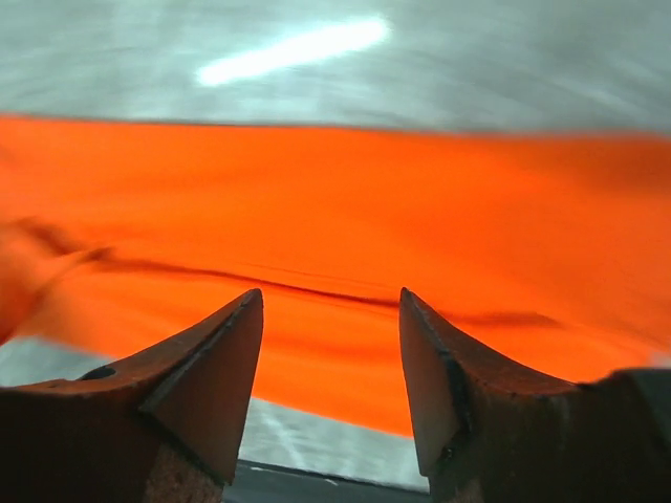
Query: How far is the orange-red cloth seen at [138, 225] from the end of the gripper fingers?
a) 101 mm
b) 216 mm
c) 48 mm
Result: b) 216 mm
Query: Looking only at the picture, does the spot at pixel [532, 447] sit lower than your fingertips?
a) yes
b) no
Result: a) yes
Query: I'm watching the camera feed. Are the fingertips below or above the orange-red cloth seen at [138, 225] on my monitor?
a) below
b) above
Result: a) below
